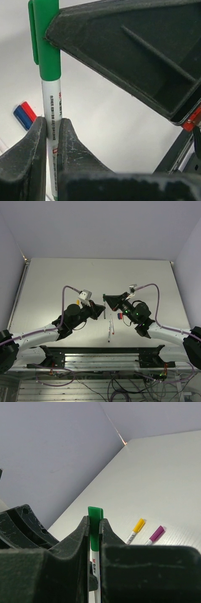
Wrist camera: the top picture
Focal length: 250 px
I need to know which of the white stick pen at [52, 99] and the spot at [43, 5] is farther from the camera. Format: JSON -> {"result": "white stick pen at [52, 99]"}
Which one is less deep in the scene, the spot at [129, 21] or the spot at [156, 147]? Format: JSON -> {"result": "spot at [129, 21]"}
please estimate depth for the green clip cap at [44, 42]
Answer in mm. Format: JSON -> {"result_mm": 113}
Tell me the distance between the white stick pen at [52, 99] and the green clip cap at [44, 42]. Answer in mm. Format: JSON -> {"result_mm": 31}
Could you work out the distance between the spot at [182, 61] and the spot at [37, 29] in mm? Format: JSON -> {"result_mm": 78}
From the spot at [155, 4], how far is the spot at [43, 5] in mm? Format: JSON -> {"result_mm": 51}
